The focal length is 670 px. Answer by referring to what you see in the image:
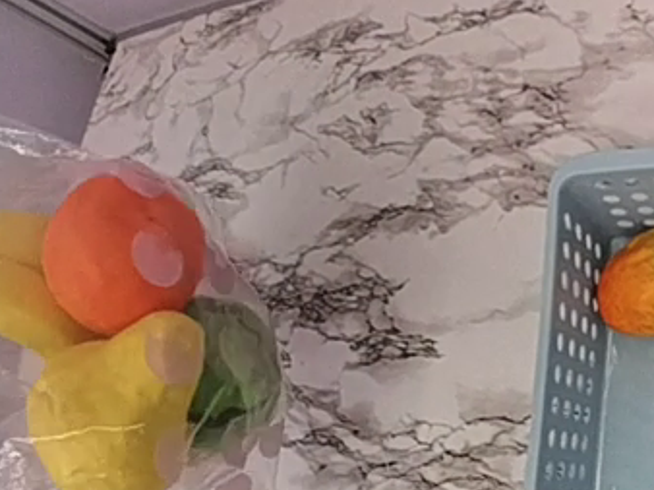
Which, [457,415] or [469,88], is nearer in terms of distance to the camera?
[457,415]

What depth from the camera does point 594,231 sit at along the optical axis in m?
0.337

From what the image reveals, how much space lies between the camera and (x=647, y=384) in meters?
0.320

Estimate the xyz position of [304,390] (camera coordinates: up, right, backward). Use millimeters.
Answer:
(-102, -16, -463)

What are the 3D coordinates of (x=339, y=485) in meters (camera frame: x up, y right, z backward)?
(-0.158, 0.007, -0.422)

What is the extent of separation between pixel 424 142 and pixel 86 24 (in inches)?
23.52

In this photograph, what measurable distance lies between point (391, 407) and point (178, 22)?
0.532 metres

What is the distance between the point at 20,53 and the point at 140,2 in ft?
0.603

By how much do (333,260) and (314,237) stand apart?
28 millimetres

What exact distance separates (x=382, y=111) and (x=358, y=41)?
81 millimetres

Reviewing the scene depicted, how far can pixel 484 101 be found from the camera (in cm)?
44.4

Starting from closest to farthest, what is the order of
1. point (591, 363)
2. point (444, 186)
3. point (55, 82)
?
point (591, 363) < point (444, 186) < point (55, 82)

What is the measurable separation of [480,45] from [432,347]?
8.67 inches

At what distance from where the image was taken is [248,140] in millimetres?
585

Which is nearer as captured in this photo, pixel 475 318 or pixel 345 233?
pixel 475 318

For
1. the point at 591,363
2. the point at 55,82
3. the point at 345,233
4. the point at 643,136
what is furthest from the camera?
the point at 55,82

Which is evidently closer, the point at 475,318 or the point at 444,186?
the point at 475,318

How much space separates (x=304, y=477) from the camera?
441mm

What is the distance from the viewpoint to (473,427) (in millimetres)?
378

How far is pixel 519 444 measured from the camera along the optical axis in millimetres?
357

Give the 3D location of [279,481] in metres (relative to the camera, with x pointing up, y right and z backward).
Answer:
(-0.166, -0.036, -0.452)

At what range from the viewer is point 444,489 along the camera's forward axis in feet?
1.233

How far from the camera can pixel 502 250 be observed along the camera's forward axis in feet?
1.320
